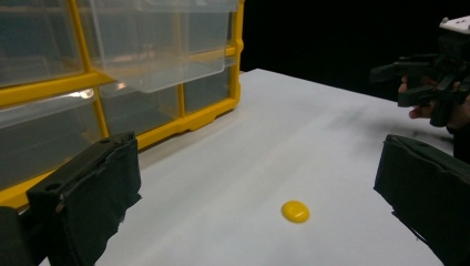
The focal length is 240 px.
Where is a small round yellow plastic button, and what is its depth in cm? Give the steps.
Location: (296, 213)
Edges: (282, 211), (308, 211)
Size in the image = 308 - 282 = 26 px
Actual size ≈ 2.8 cm
Depth = focal length · actual size / size in the image = 240 · 2.8 / 26 = 25.8 cm
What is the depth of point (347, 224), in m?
0.250
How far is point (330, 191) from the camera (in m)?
0.293
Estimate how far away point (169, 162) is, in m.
0.325
